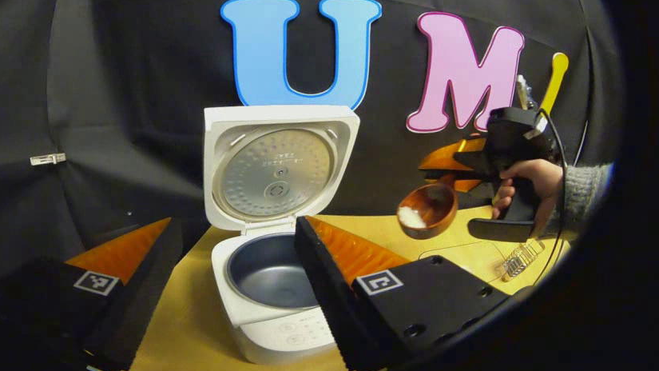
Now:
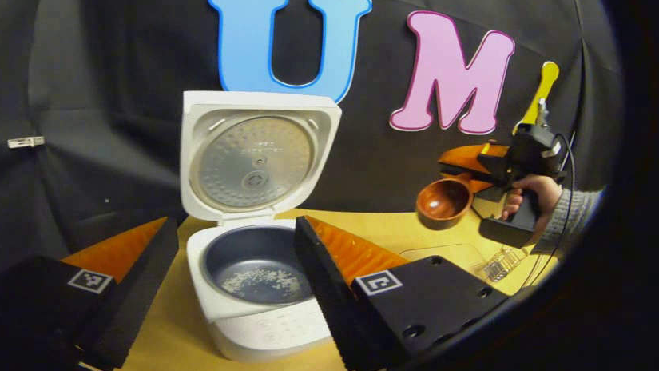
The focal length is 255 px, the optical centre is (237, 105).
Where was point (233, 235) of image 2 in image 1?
[256, 243]
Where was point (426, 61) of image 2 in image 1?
[439, 62]
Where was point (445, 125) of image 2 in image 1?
[461, 124]
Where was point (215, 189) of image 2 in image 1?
[237, 201]
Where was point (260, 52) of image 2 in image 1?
[275, 63]
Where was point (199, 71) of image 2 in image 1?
[216, 85]
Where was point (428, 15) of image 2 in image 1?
[437, 16]
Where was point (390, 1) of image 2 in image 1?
[399, 4]
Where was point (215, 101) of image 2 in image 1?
[235, 118]
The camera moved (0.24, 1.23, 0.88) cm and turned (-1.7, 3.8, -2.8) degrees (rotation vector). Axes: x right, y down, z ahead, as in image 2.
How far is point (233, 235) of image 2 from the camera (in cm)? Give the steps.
In image 1: (256, 243)
Lens distortion: too large to triangulate
Depth by eye ≈ 38.1 cm
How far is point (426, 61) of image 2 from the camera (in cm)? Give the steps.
In image 1: (439, 62)
Lens distortion: too large to triangulate
Depth by eye ≈ 43.2 cm
